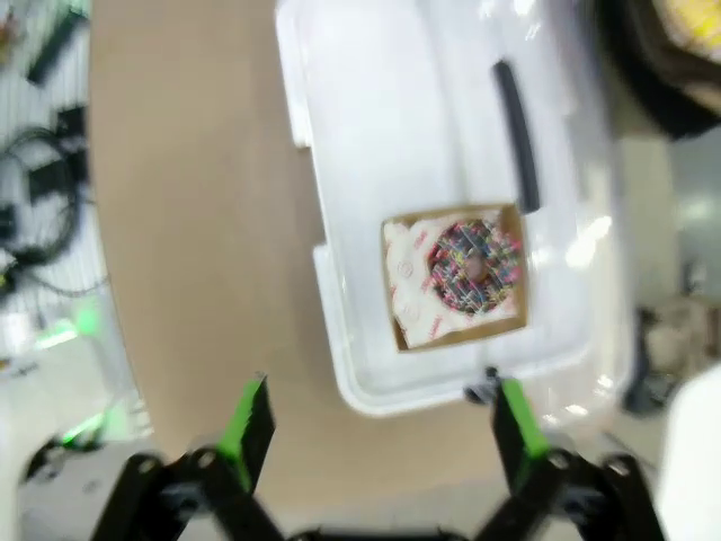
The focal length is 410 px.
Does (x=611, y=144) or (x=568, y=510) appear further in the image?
(x=611, y=144)

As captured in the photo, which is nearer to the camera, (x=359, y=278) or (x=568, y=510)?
(x=568, y=510)

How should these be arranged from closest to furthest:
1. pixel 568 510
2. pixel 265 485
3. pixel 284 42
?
pixel 568 510 < pixel 284 42 < pixel 265 485

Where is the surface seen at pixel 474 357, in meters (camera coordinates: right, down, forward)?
(0.118, 0.085, 0.428)

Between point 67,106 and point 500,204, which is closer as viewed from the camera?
point 500,204

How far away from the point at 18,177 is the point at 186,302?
1.514 feet

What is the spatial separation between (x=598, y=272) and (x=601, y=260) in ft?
0.045

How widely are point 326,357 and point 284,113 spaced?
0.261m

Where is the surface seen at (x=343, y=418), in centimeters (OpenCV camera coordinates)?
(-2.6, 15.4, 43.5)

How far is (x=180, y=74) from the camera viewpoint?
37.9cm

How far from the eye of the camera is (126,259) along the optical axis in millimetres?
401

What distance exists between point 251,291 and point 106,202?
202 millimetres

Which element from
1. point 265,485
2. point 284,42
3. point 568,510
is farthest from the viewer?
point 265,485

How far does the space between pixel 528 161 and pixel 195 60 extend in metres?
0.368

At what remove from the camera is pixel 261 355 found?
16.64 inches

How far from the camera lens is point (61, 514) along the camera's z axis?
1304mm

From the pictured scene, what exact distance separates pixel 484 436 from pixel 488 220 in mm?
252

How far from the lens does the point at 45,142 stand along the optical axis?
1.607ft

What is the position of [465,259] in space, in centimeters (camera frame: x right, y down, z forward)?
(9.6, -1.9, 38.4)

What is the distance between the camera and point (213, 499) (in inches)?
3.04

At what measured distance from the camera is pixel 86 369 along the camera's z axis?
50.0cm

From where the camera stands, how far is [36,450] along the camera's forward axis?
36.2 centimetres

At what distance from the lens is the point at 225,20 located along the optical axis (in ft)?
1.225
